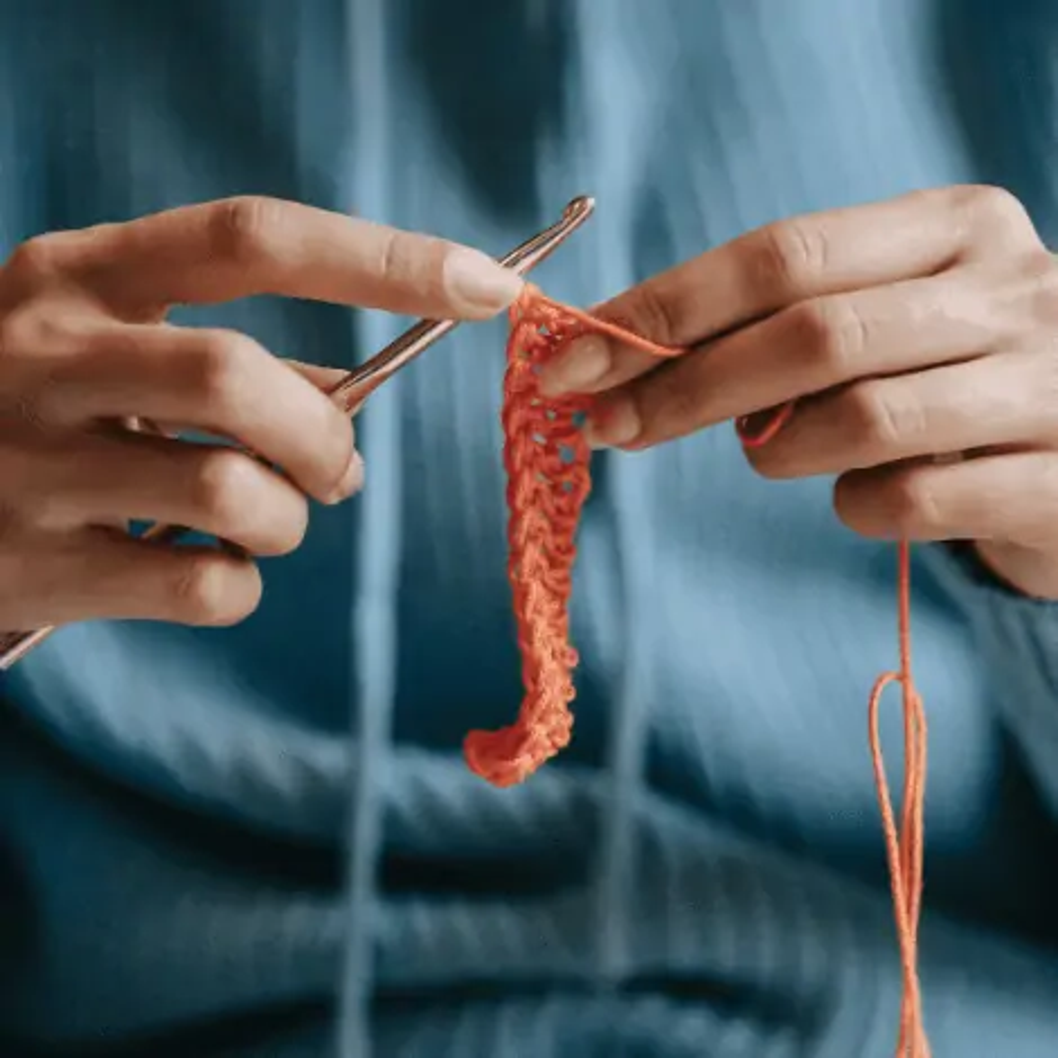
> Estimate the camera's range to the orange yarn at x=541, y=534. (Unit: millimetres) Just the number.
306
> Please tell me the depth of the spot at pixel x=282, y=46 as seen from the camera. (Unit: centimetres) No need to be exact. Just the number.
34
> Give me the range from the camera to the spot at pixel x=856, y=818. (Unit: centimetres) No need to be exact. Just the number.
35
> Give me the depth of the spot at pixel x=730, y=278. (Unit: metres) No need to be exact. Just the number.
0.27
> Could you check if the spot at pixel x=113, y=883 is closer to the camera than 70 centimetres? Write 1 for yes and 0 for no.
1
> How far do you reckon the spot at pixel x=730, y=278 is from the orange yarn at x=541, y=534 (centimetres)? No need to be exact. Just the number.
6
